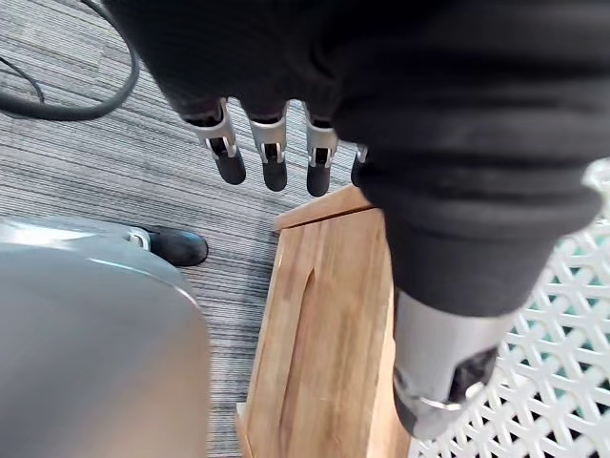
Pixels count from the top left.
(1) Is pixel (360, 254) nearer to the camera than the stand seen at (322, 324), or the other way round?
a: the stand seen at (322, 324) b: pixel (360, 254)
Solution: b: pixel (360, 254)
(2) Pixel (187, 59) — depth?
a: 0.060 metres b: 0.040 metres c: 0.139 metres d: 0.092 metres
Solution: a: 0.060 metres
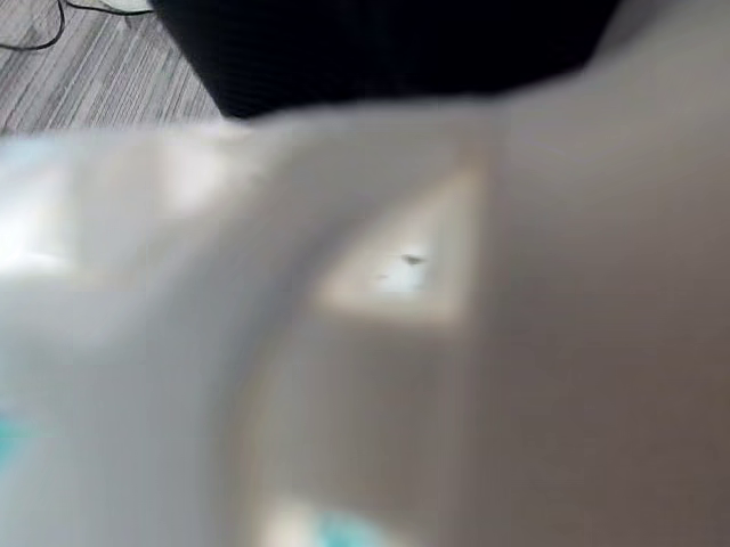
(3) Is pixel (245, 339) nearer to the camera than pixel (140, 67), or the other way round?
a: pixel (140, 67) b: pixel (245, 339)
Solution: b: pixel (245, 339)
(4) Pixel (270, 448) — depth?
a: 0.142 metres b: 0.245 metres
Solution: a: 0.142 metres
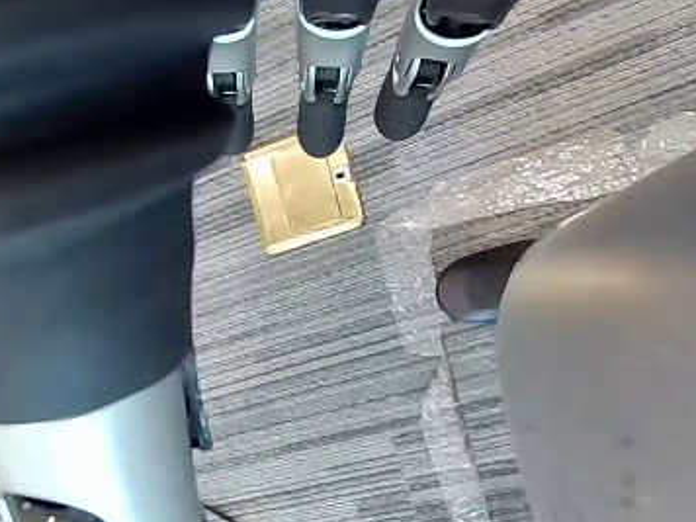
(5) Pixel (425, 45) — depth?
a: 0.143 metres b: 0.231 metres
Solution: a: 0.143 metres
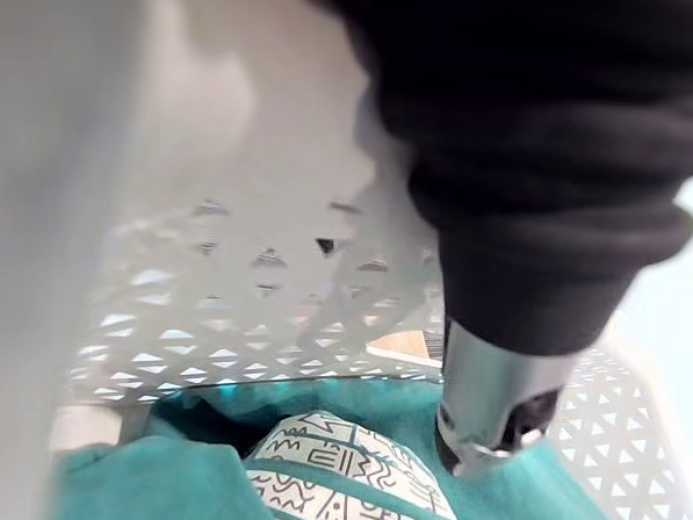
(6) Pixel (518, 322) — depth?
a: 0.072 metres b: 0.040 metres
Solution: a: 0.072 metres
